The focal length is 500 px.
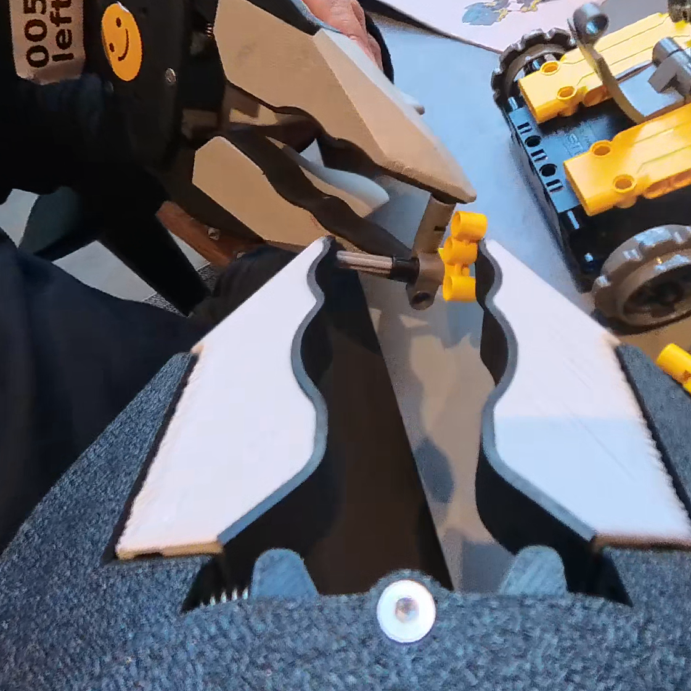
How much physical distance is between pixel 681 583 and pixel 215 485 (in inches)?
2.36

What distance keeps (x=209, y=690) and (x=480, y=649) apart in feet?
0.084

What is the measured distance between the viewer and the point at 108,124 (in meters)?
0.331

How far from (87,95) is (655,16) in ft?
1.056

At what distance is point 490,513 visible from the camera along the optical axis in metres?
0.078

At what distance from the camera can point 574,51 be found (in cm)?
16.6

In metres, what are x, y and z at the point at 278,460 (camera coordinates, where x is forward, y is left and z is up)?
(0.076, 0.009, -0.016)

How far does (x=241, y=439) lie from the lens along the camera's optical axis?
0.262 ft

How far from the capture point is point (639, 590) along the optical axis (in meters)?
0.057

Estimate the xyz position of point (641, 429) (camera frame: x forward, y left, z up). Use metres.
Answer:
(0.074, -0.047, -0.013)

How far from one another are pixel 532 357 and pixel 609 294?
0.070 metres

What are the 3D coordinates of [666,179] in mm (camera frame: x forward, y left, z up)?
(131, -95, 49)

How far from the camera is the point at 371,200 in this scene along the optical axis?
197 millimetres

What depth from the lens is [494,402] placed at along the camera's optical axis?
82 mm

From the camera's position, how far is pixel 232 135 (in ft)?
0.566

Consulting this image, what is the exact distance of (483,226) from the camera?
0.428 feet
